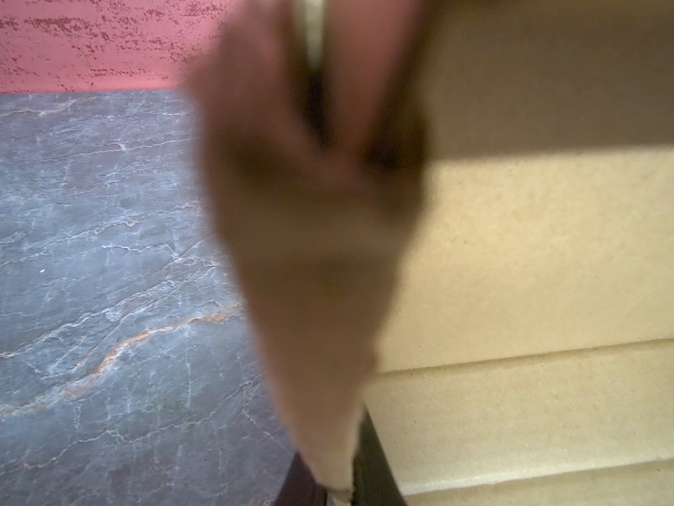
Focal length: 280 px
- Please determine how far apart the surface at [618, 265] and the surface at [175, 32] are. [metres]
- 0.404 metres
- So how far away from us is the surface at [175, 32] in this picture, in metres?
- 0.303 metres
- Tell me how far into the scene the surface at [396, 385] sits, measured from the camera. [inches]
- 6.0 inches
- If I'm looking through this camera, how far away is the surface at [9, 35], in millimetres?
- 301 millimetres
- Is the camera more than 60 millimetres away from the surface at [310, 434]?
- yep
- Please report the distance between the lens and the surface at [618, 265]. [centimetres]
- 8.6 centimetres
